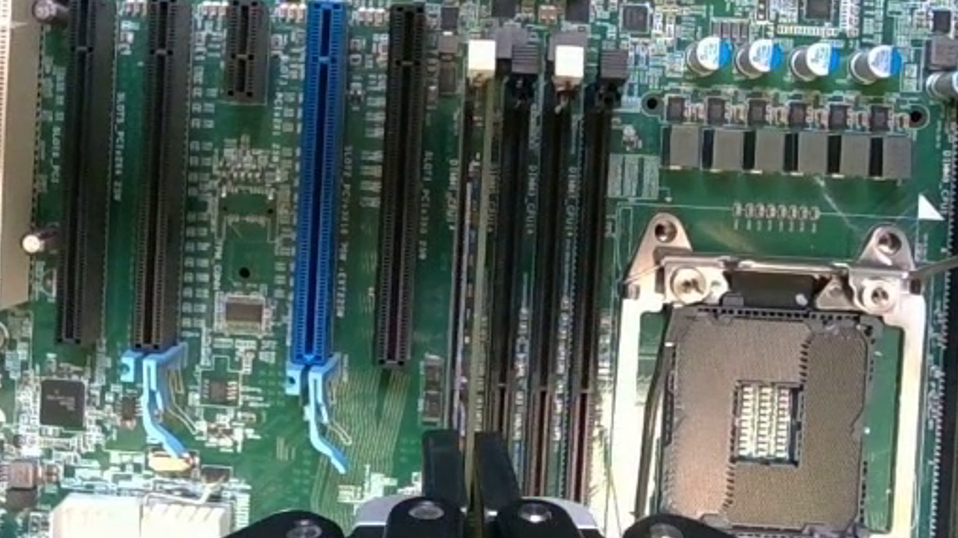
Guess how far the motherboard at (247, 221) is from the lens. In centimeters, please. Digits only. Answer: 19.5
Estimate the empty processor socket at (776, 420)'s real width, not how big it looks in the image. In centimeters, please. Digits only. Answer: 4.7
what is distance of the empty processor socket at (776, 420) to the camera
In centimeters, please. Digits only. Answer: 18.7
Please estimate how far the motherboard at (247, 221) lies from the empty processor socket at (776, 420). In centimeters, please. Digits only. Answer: 14.5
